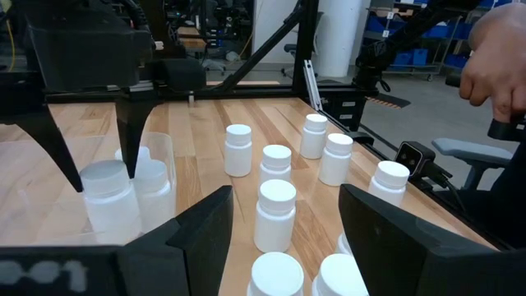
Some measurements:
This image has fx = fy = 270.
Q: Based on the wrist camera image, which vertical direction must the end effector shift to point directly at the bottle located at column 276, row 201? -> down
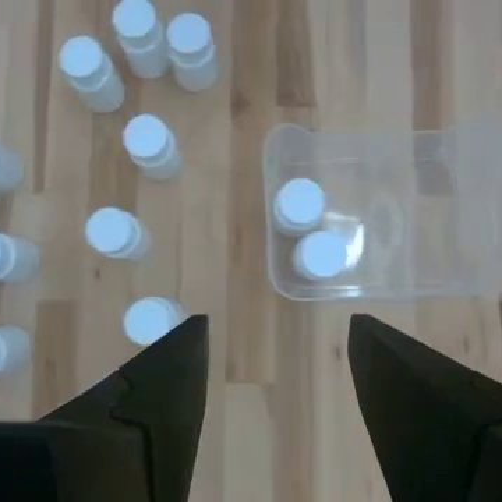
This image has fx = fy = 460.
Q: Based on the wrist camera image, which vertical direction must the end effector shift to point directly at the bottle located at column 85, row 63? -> up
